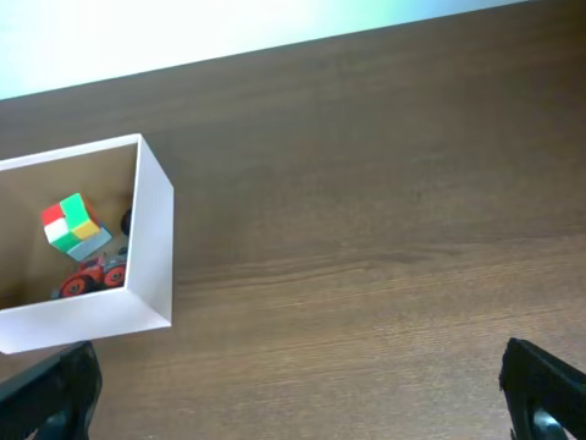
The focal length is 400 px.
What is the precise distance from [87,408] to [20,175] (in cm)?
45.8

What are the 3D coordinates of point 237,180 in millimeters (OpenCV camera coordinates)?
(-72, -51, 514)

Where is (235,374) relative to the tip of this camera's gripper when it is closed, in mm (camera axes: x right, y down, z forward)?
(-56, 116, 291)

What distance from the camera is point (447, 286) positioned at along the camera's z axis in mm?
406

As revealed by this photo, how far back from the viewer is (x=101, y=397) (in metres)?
0.389

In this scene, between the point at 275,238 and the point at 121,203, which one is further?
the point at 121,203

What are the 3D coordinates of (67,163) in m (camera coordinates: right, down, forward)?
(-0.256, -0.065, 0.447)

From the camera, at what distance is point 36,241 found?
496 mm

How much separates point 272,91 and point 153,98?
0.193 meters

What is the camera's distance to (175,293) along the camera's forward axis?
439mm

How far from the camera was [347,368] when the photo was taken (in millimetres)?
376

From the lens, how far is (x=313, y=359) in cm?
38.4

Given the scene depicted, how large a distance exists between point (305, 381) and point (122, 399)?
0.181 metres

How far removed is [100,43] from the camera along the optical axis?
61.7 centimetres

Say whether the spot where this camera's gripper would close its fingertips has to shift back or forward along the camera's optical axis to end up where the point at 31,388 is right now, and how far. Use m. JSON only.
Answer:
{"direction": "back", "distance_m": 0.023}

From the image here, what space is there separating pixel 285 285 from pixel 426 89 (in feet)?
1.143

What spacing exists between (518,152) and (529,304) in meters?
0.199

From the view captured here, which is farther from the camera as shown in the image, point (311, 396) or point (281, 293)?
point (281, 293)

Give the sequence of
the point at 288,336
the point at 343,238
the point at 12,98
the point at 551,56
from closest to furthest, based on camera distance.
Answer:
the point at 288,336
the point at 343,238
the point at 551,56
the point at 12,98

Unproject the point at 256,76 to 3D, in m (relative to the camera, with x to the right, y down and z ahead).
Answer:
(-0.057, -0.226, 0.622)

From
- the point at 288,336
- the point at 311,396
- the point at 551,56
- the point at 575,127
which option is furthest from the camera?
the point at 551,56

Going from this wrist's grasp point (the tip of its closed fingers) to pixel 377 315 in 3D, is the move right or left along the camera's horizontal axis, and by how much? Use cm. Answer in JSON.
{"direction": "right", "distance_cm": 8.6}

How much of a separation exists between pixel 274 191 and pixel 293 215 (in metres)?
0.046

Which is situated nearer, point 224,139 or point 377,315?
point 377,315

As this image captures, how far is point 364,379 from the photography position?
1.212ft

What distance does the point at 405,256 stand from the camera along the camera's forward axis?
43.0 centimetres

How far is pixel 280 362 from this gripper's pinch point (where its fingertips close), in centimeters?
31.0
